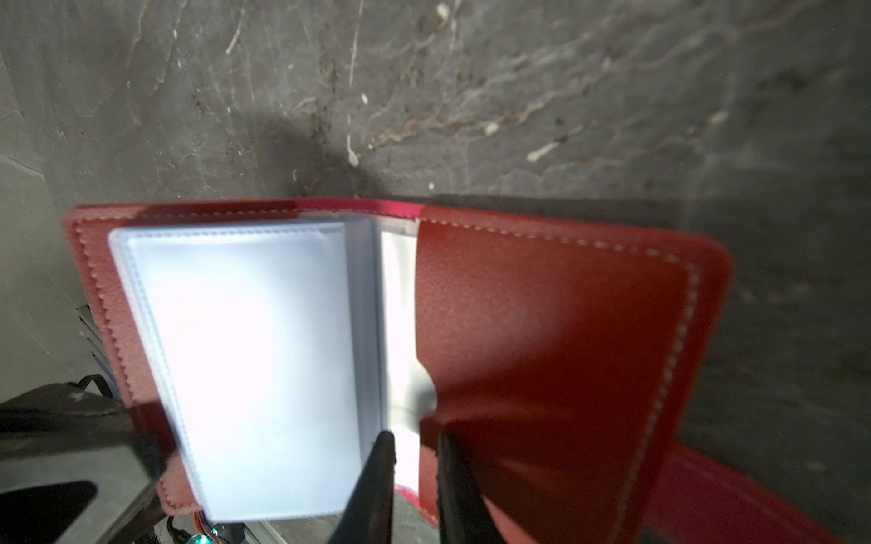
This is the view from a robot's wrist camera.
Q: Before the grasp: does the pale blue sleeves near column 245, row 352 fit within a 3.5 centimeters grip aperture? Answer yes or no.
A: No.
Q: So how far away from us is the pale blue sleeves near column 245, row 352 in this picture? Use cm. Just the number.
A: 8.5
